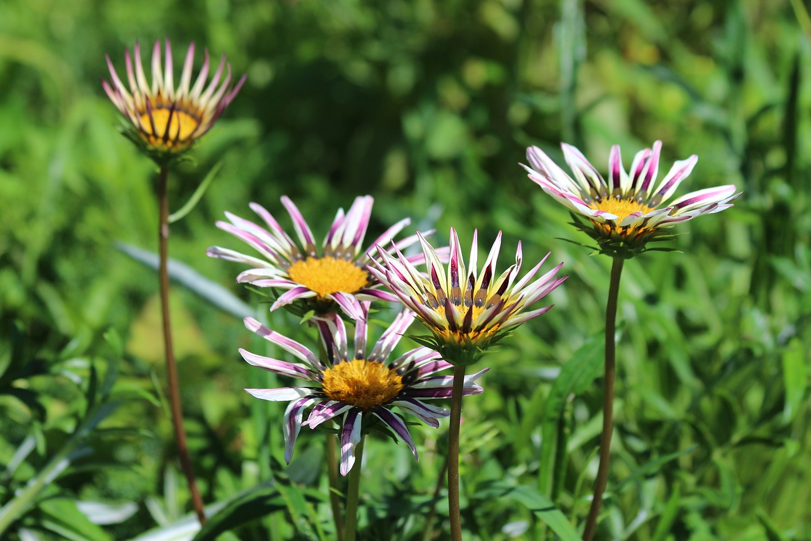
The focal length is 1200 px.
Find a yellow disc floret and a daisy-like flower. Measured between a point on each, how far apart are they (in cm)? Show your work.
Yellow disc floret: pixel (362, 384), depth ~ 34.2 cm
Daisy-like flower: pixel (356, 382), depth ~ 34.3 cm
Gap across the image ~ 0.2 cm
Depth gap = 34.3 - 34.2 = 0.1 cm
Total distance = sqrt(gap across the image**2 + depth gap**2) = sqrt(0.2**2 + 0.1**2) = 0.2 cm
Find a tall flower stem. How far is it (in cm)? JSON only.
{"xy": [170, 347], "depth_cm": 40.3}
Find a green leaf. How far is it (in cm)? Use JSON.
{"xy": [557, 404], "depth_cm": 40.4}
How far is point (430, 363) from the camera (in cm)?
35.8
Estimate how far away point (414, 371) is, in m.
0.36
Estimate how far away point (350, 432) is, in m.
0.32
